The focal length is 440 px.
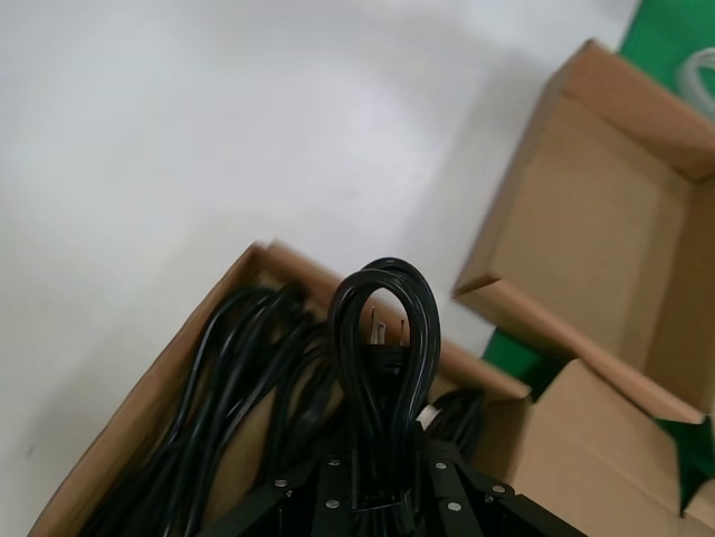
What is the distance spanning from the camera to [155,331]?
0.273 meters

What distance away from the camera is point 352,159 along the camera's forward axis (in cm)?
33.7

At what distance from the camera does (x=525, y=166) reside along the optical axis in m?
0.321

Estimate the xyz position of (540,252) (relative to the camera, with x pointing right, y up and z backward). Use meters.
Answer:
(0.145, 0.015, -0.350)

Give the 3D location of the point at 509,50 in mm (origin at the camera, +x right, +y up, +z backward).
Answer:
(141, 206, -407)

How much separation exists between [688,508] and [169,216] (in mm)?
425

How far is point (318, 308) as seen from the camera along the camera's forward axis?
0.283m

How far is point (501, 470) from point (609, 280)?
19.9cm

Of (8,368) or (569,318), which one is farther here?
(569,318)

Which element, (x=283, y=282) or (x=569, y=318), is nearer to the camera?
(x=283, y=282)

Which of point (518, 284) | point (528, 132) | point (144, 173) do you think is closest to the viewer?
point (144, 173)

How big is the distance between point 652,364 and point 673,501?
98 mm

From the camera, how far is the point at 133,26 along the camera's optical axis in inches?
12.92

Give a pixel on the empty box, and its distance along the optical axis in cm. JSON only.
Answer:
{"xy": [593, 214], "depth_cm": 37.4}

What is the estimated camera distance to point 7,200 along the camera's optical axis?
27.5cm

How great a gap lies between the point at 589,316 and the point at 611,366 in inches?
2.91

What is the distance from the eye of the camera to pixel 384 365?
0.467ft

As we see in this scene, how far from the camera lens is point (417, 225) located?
0.334 meters
